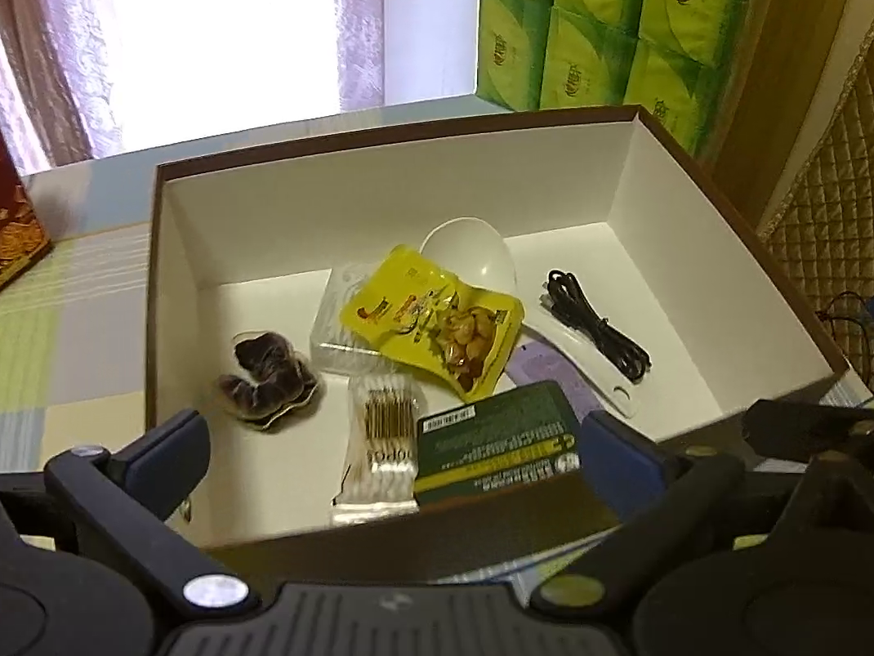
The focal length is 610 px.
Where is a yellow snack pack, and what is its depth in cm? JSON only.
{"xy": [413, 311], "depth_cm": 38.2}
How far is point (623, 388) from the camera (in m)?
0.378
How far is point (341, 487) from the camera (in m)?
0.331
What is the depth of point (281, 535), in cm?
20.1
